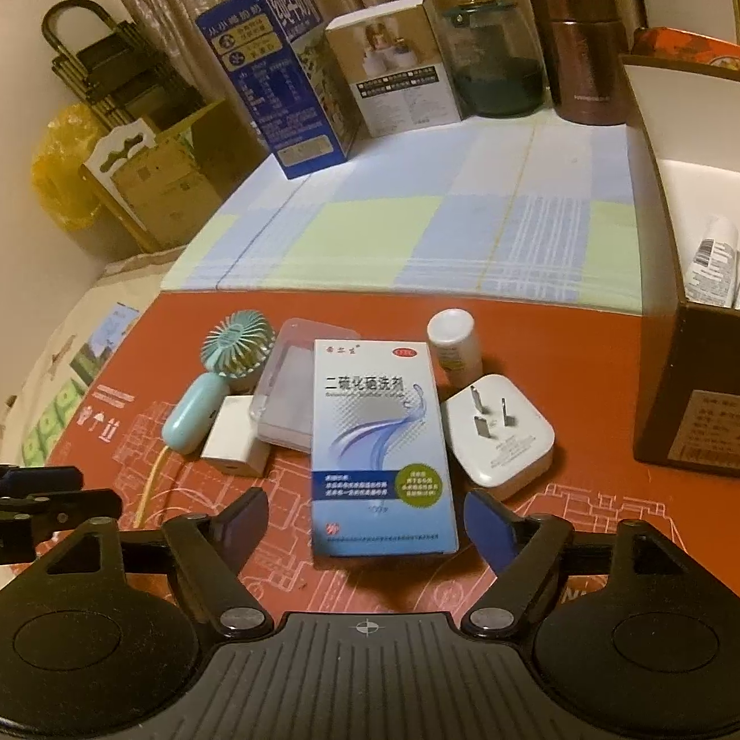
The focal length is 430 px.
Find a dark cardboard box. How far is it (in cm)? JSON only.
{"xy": [730, 399], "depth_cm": 12.4}
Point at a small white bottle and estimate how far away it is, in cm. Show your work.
Position in the image: (451, 330)
Opposite edges: (433, 353), (478, 343)
Size in the image = √((478 − 433)² + (353 − 343)²) = 46 px
True size ≈ 2.7 cm
Depth = focal length × true size ÷ size in the image = 430 × 2.7 ÷ 46 = 25.2 cm
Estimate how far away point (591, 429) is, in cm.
21.7
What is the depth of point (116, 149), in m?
1.155
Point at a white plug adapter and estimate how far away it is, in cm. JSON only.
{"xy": [496, 432], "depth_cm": 20.8}
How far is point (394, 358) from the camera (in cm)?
22.9
